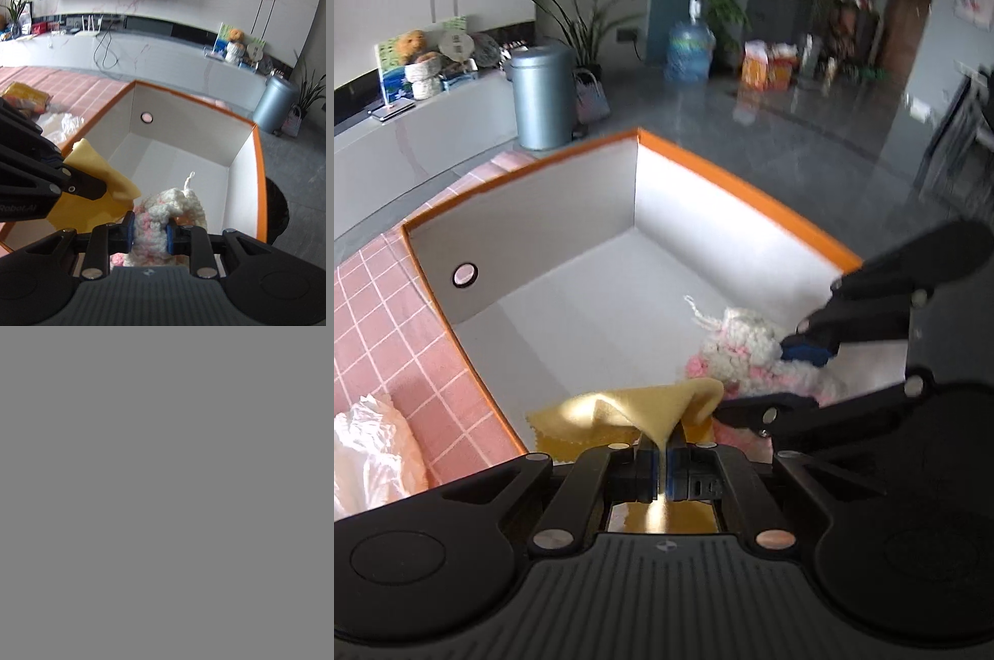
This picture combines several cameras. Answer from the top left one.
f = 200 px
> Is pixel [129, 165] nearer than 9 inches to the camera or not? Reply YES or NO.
NO
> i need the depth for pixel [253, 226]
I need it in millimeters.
I'd estimate 177 millimeters.
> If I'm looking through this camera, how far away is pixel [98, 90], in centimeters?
It's roughly 47.3 centimeters from the lens.
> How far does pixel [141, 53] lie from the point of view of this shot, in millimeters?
Somewhere near 1319 millimeters.
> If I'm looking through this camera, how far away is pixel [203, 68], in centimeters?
132.6 centimeters from the camera.
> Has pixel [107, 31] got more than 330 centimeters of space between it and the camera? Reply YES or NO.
NO
